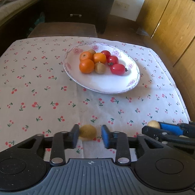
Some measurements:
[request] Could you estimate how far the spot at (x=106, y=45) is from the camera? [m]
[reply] approximately 0.309 meters
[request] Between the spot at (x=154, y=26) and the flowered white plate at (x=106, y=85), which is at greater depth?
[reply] the spot at (x=154, y=26)
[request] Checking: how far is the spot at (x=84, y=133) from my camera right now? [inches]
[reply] approximately 6.0 inches
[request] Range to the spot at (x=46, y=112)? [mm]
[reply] approximately 191 millimeters
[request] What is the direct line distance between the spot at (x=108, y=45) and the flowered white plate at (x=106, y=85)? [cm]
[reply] approximately 14.2 centimeters
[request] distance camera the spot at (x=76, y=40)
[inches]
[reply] approximately 13.6 inches
